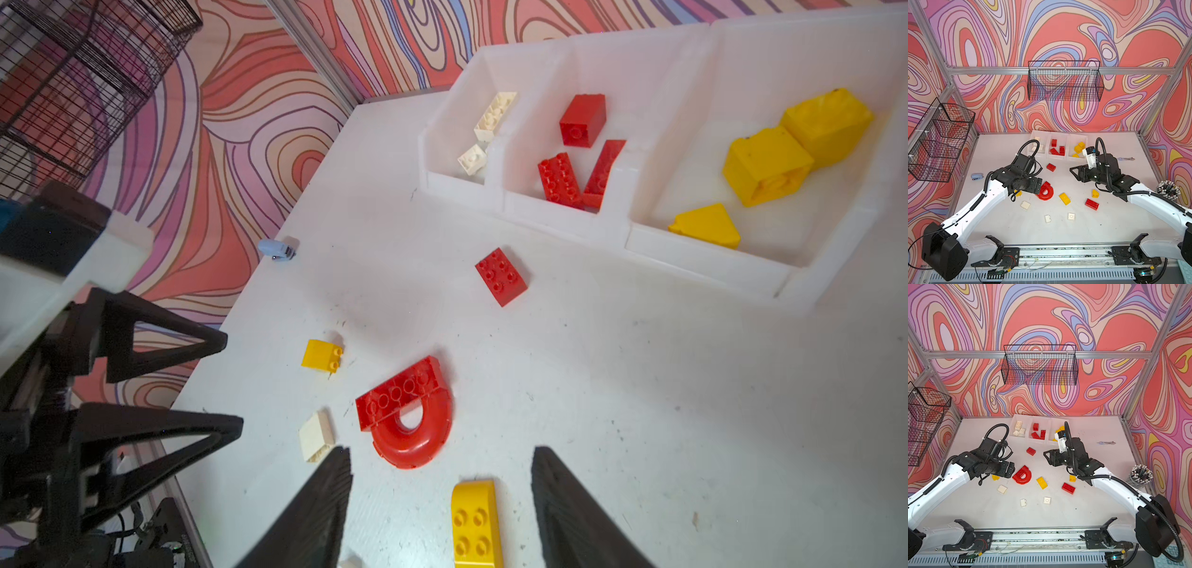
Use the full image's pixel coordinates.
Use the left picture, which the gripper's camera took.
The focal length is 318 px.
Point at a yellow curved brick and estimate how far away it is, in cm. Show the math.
Location: (476, 526)
Edges: (452, 526), (498, 523)
Apparent size = √((498 − 452)² + (526 − 523)²) = 46 px
Physical size ≈ 3.6 cm
Depth = focal length × physical size ÷ apparent size = 318 × 3.6 ÷ 46 = 24.9 cm
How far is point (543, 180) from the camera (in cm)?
34.4
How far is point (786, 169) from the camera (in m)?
0.226
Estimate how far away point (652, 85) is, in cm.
30.9
